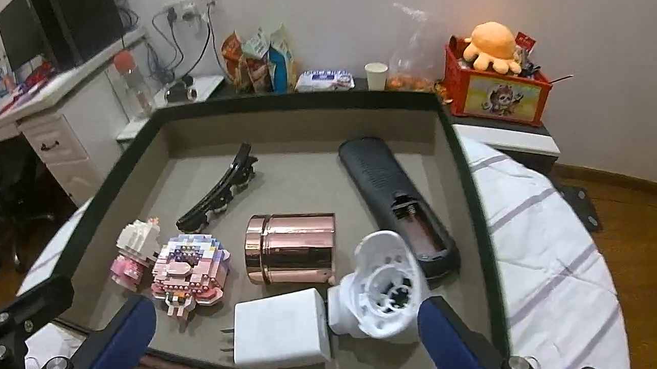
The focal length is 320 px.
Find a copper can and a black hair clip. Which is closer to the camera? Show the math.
Copper can: pixel (291, 248), depth: about 17.8 cm
Black hair clip: pixel (217, 192), depth: about 25.3 cm
Compare the depths: 17.8 < 25.3
Closer to the camera: copper can
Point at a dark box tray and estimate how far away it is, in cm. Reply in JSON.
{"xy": [454, 148], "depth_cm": 20.3}
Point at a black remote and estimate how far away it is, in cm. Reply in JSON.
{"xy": [393, 187], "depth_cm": 22.9}
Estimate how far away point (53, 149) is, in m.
0.870
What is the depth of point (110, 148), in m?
0.982
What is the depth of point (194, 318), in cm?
20.0
